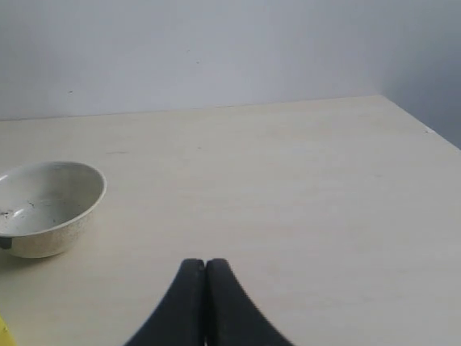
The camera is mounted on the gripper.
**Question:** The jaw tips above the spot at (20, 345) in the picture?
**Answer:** Yes.

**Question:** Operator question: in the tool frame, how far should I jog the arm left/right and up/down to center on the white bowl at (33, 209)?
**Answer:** It's 7.0 in left and 4.3 in down in the gripper's frame.

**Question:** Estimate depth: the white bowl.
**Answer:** It's roughly 17.0 in from the lens.

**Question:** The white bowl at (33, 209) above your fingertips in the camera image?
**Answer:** Yes.

